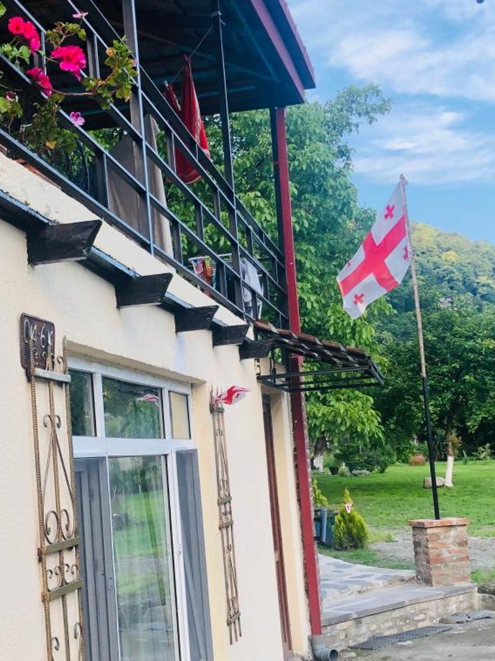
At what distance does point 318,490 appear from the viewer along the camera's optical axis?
2146 centimetres

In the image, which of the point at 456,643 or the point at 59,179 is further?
the point at 456,643

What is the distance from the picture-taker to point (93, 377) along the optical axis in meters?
3.75

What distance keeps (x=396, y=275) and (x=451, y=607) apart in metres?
4.43

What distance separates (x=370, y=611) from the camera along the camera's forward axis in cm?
1011

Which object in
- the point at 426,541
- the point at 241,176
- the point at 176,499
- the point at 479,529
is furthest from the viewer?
the point at 479,529

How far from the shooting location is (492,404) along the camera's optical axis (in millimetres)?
28494

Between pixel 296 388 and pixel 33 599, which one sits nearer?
pixel 33 599

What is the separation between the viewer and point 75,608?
120 inches

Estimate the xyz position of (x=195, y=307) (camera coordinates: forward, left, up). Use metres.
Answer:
(4.99, 0.29, 0.12)

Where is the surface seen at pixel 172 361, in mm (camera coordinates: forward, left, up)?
(4831, 408, -168)

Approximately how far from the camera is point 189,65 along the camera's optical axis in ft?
24.1

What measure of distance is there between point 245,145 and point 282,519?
28.7 ft

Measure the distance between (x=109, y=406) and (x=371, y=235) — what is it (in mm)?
6087

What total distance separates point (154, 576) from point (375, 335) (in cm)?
1688

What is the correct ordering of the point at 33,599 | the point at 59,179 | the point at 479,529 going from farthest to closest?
the point at 479,529, the point at 59,179, the point at 33,599

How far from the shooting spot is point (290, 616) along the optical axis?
887cm

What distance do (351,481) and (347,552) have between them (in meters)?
15.1

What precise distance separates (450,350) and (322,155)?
13994mm

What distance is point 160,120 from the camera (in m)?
5.03

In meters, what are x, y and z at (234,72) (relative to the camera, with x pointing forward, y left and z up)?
(8.41, 0.14, 2.32)

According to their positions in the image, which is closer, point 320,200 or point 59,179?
point 59,179

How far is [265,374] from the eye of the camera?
8361 mm
